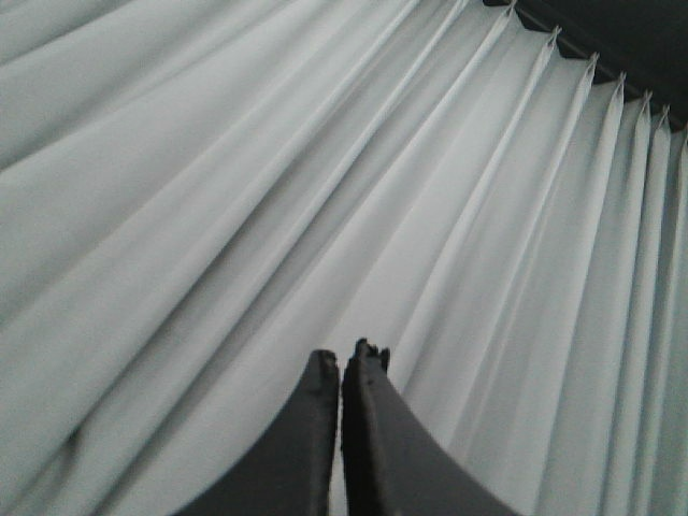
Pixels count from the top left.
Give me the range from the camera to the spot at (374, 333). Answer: I'd estimate 82.3 cm.
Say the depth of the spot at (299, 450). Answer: It's roughly 7.5 cm from the lens.
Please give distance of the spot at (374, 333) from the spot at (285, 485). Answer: I get 76.8 cm.
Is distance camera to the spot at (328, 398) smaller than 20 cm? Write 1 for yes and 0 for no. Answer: 1
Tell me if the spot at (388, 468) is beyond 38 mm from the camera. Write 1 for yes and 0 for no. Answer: 1
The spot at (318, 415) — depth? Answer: 8.4 cm, roughly.
